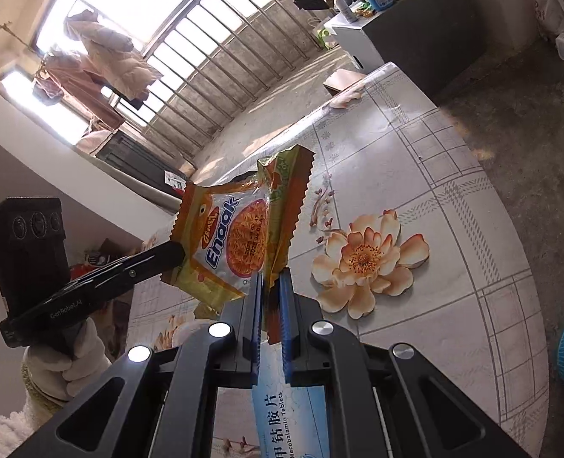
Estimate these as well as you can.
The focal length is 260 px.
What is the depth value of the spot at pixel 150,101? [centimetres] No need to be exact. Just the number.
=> 202
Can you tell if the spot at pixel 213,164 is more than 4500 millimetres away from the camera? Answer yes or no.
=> no
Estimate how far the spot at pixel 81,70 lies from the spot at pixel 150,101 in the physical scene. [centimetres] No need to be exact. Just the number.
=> 80
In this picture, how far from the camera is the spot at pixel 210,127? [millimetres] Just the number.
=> 2337
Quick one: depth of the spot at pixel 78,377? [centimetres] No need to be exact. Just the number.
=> 14
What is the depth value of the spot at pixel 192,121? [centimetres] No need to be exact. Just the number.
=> 226
